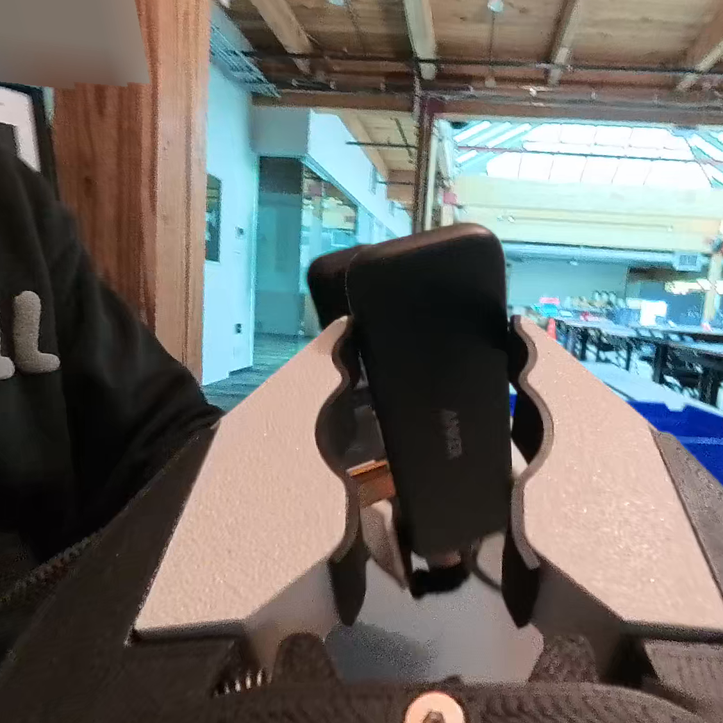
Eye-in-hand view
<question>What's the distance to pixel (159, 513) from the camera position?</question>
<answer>about 8.1 cm</answer>
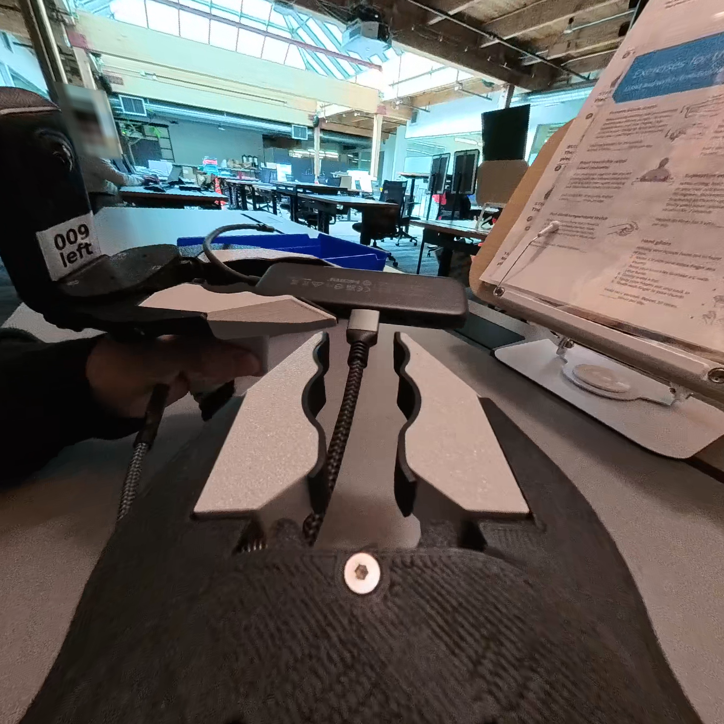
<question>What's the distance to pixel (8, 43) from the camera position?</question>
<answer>about 420.2 cm</answer>
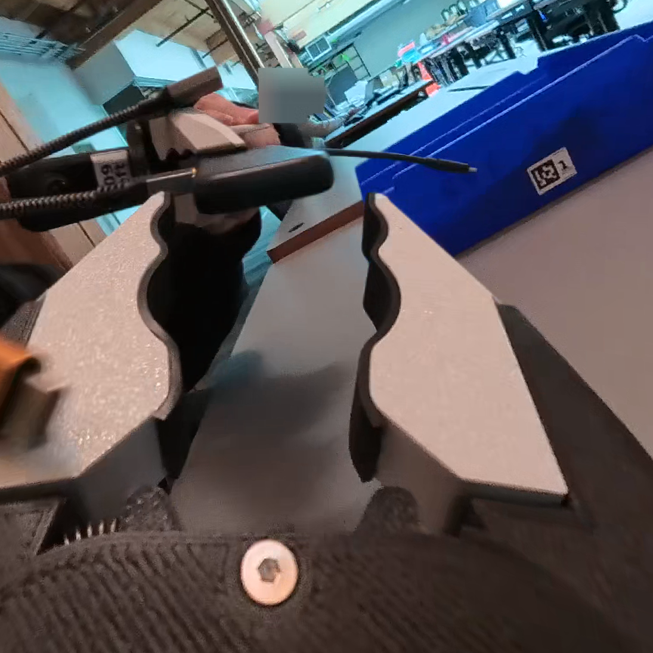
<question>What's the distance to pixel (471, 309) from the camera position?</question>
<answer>about 9.4 cm</answer>
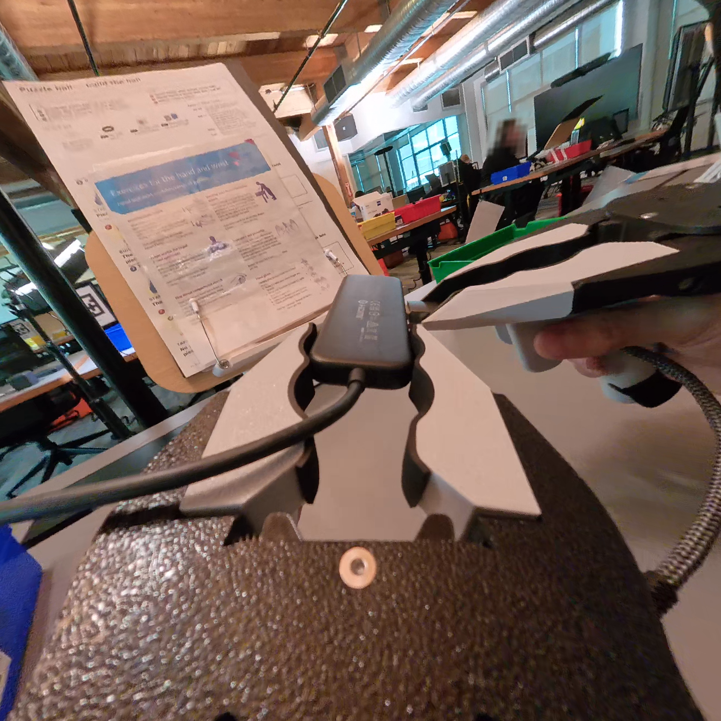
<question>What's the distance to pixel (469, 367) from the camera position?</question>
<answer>about 38.2 cm</answer>
